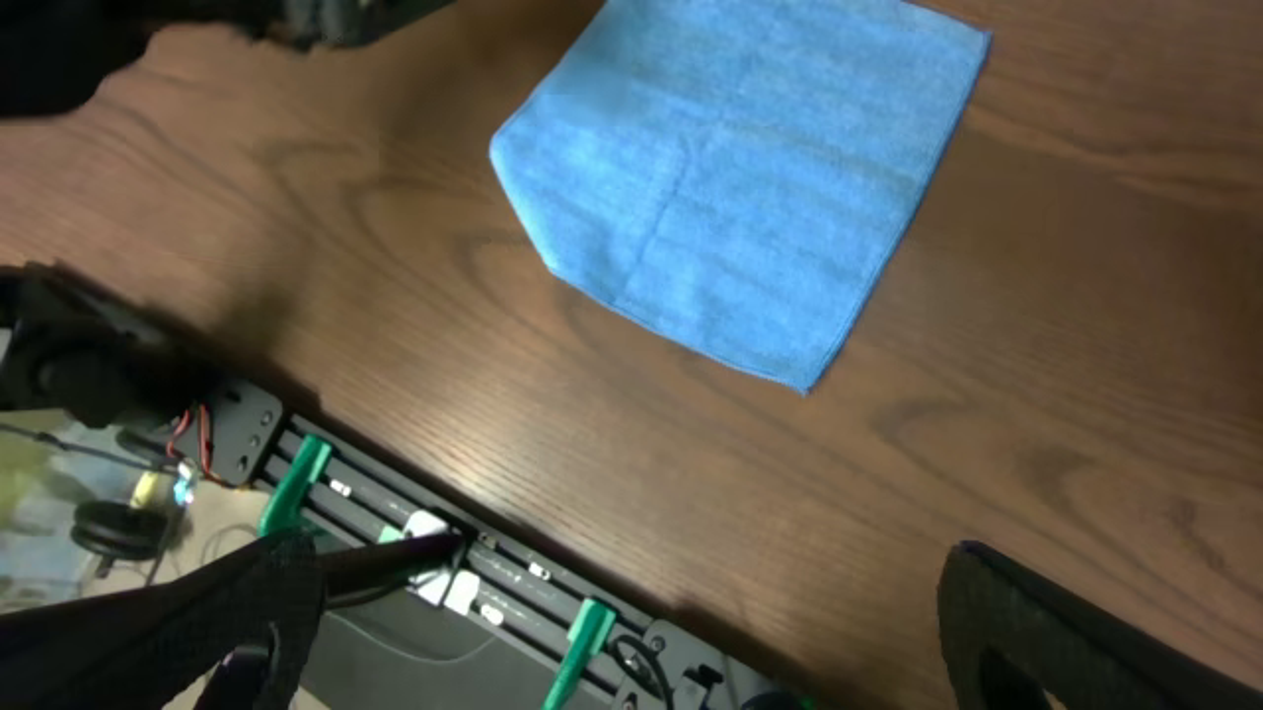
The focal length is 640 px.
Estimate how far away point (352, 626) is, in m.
0.449
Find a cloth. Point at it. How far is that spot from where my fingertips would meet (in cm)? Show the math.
Where the fingertips would meet: at (624, 587), depth ~ 9.5 cm
Cloth: at (717, 150), depth ~ 46.8 cm
Ahead = object depth - fingertip depth = 46.8 - 9.5 = 37.3 cm
Right of the fingertips ~ 6.7 cm
Down from the fingertips ~ -18.2 cm
Distance = sqrt(ahead**2 + right**2 + down**2) = sqrt(37.3**2 + 6.7**2 + (-18.2)**2) = 42.0 cm
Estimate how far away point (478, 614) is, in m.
0.423
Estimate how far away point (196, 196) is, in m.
0.551
